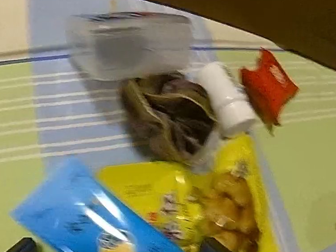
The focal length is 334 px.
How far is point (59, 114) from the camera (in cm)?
20.4
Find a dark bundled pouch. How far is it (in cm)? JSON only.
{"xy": [168, 112], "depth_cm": 17.1}
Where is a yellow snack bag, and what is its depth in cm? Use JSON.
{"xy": [222, 201], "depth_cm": 17.5}
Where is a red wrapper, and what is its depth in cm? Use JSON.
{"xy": [269, 87], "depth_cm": 21.6}
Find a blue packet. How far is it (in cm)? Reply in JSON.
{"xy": [115, 242], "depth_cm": 15.2}
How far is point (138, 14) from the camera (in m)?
0.162
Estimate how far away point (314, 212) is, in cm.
20.7
